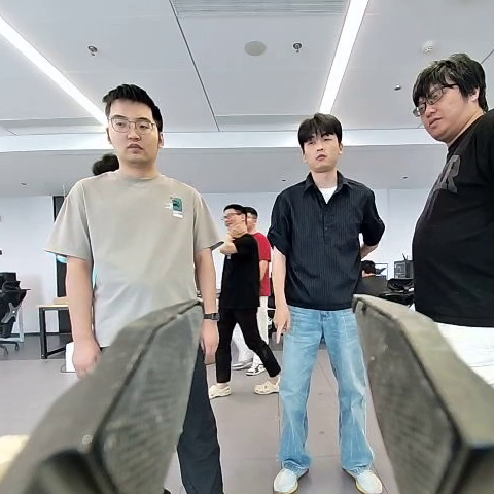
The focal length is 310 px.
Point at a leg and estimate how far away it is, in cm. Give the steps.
Location: (341, 337)
Edges: (339, 311), (361, 473)
Size in pixels = √((361 − 339)² + (473 − 311)²) = 163 px
Physical size ≈ 69.3 cm
Depth = focal length × physical size ÷ size in pixels = 310 × 69.3 ÷ 163 = 131.8 cm
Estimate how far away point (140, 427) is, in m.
0.068
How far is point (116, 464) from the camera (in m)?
0.061
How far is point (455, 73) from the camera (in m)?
0.872
